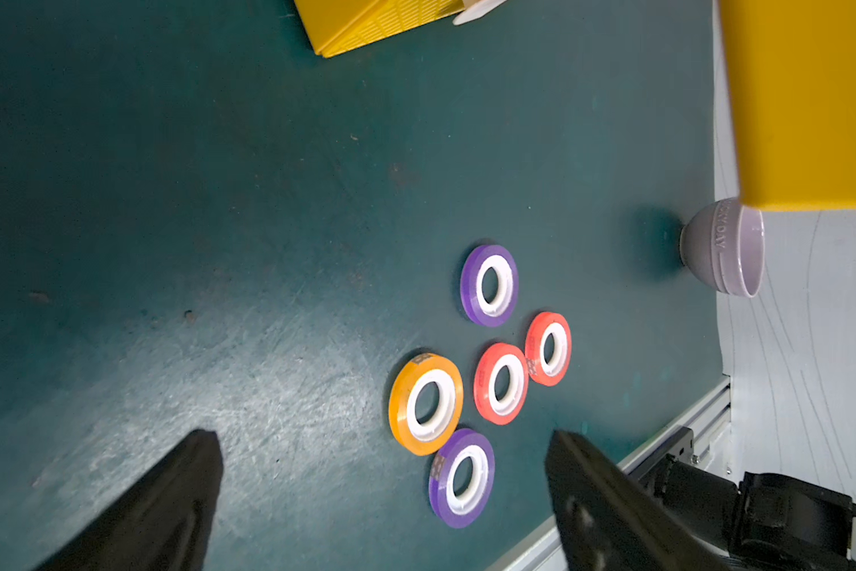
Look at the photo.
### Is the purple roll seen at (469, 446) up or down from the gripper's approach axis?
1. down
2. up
1. down

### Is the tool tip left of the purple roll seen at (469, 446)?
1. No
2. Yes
2. Yes

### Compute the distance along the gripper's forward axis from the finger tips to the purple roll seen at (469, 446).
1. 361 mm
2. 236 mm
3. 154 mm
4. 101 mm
4. 101 mm

